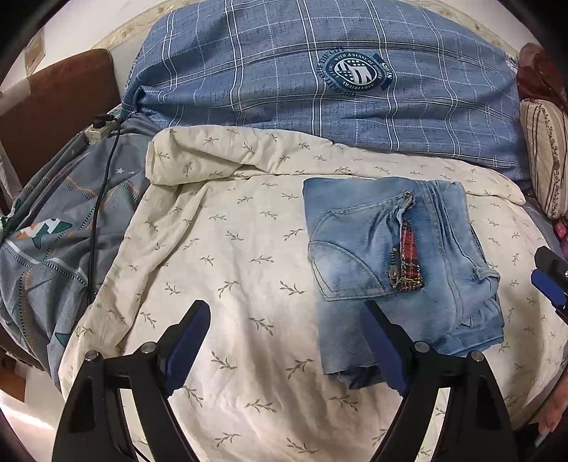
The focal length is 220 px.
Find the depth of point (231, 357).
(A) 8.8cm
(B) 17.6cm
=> B
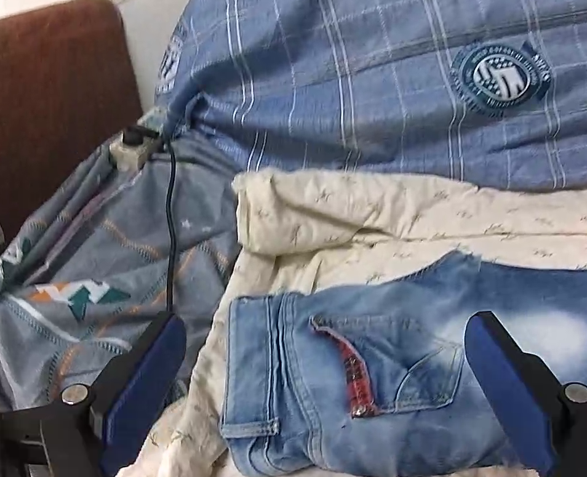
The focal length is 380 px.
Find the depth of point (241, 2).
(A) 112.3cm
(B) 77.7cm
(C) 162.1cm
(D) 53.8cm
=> D
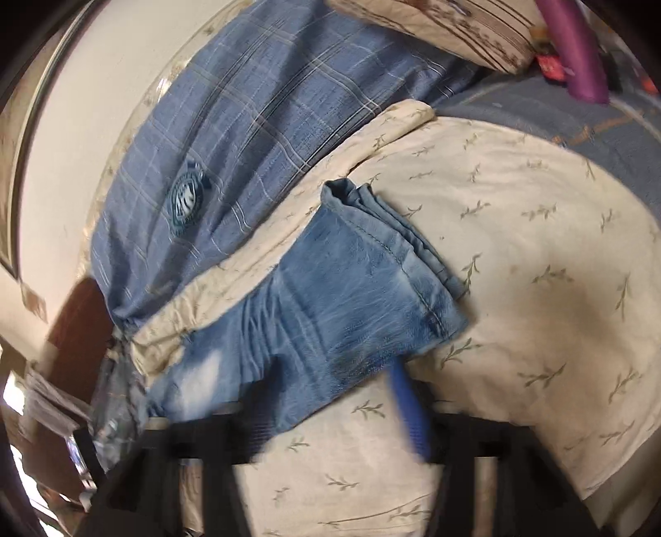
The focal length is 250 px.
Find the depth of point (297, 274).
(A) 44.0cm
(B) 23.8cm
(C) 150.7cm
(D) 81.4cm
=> B
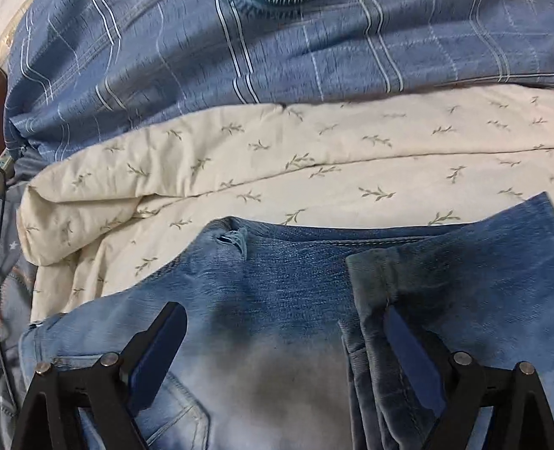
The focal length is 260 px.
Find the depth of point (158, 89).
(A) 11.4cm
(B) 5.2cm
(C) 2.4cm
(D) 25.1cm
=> D
